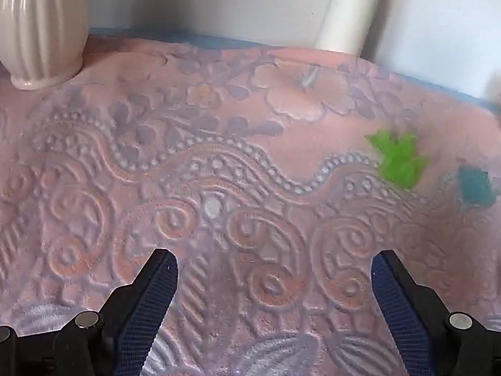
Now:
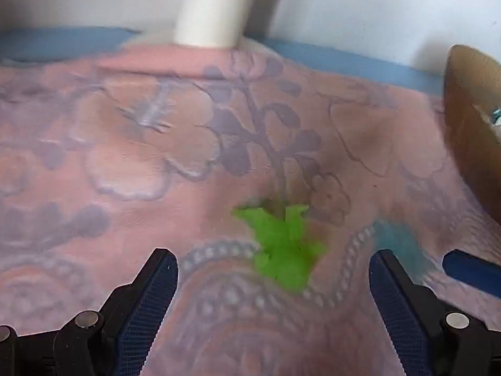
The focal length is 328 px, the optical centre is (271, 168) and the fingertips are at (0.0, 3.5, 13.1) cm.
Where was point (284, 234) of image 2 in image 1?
[399, 154]
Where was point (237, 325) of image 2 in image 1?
[370, 201]
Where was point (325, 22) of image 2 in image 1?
[414, 57]
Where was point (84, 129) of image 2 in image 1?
[263, 81]
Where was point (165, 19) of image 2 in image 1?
[300, 41]
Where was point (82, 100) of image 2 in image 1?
[258, 67]
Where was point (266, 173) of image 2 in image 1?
[385, 122]
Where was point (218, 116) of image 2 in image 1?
[352, 89]
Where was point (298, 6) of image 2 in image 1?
[394, 44]
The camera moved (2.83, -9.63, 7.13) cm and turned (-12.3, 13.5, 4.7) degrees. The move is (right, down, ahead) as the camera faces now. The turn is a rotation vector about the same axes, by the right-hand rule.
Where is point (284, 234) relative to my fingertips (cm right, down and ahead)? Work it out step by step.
Same point in image 1: (399, 154)
Lens distortion: small
Without the rotation = (399, 154) rotated by (12.3, -13.5, -4.7) degrees = (314, 77)
Shift in y = 77 - 234 = -157 px
Pixels from centre = 77 - 168 = -91 px
Depth = (focal length * move down - pixels from centre * move ahead) / shift = (328 * (-9.63) - (-91) * 7.13) / (-157) = (-3158.64 - (-648.83)) / (-157) = -2509.81 / (-157) = 16.0 cm
Right of the camera = (x - centre x) * depth / focal length = (284 - 271) * 16.0 / 328 = 0.6 cm
Down from the camera = (y - centre y) * depth / focal length = (234 - 168) * 16.0 / 328 = 3.2 cm
From the fingertips = (right, down, depth) - fingertips = (0.6, 3.2, 16.0) - (0.0, 3.5, 13.1) = (0.6, -0.3, 2.9) cm
Would closing now pinch that exact spot? no
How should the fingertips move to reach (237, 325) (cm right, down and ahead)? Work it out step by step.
Same point in image 1: (370, 201)
Lens distortion: noticeable, but triangulation still works here
Without the rotation = (370, 201) rotated by (12.3, -13.5, -4.7) degrees = (289, 125)
Shift in y = 125 - 325 = -200 px
Pixels from centre = 125 - 168 = -43 px
Depth = (focal length * move down - pixels from centre * move ahead) / shift = (328 * (-9.63) - (-43) * 7.13) / (-200) = (-3158.64 - (-306.59)) / (-200) = -2852.05 / (-200) = 14.3 cm
Right of the camera: about -1.6 cm
Down from the camera: about 7.5 cm
From the fingertips = (right, down, depth) - fingertips = (-1.6, 7.5, 14.3) - (0.0, 3.5, 13.1) = (-1.6, 4.0, 1.2) cm
Would closing now pinch that exact spot? no
